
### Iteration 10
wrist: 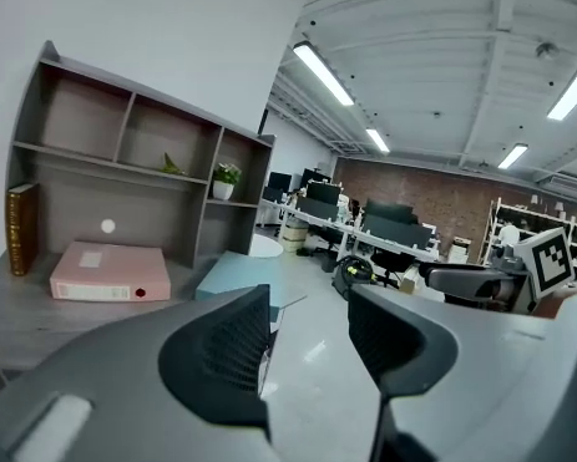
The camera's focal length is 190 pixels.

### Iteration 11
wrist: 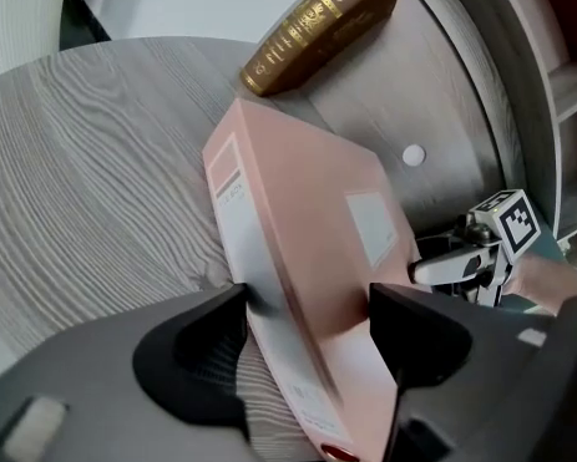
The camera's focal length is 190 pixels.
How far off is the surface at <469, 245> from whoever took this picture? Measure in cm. Roughly 17.0 cm.
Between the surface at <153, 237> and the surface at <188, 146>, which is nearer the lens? The surface at <153, 237>.
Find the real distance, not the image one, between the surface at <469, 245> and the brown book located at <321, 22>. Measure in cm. Roughly 30.6 cm.
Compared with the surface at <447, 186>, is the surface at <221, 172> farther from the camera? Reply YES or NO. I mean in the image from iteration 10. NO.
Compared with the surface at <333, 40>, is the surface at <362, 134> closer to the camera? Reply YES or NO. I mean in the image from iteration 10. NO.
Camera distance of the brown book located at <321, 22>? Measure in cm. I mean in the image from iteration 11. Roughly 11.9 cm.
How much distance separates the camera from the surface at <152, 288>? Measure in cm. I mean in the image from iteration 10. Roughly 45.7 cm.
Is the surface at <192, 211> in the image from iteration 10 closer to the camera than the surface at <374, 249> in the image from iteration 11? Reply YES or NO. NO.
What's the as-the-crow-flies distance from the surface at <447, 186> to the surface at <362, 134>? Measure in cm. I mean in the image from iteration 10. Roughly 265.8 cm.
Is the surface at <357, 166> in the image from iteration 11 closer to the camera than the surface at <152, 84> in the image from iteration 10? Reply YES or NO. YES.
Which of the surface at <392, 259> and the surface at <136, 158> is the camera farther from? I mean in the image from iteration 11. The surface at <392, 259>.
